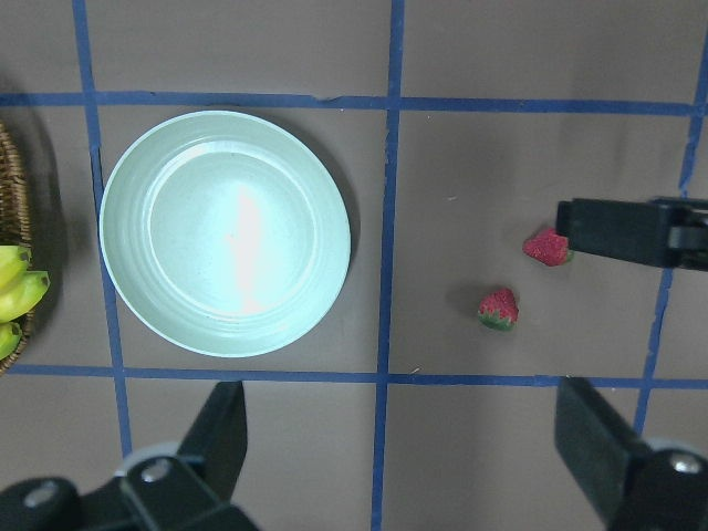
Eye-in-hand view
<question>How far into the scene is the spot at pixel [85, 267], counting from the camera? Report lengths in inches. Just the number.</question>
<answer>17.3</answer>
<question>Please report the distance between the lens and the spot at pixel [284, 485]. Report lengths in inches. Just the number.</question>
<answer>19.5</answer>
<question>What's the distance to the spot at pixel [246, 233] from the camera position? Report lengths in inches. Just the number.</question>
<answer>16.7</answer>
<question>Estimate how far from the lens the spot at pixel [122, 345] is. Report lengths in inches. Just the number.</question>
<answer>18.0</answer>
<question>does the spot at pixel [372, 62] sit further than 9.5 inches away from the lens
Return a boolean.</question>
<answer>true</answer>
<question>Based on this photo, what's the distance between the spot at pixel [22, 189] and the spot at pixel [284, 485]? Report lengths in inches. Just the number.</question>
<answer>13.4</answer>
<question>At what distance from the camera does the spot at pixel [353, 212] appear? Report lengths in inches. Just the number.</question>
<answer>16.7</answer>
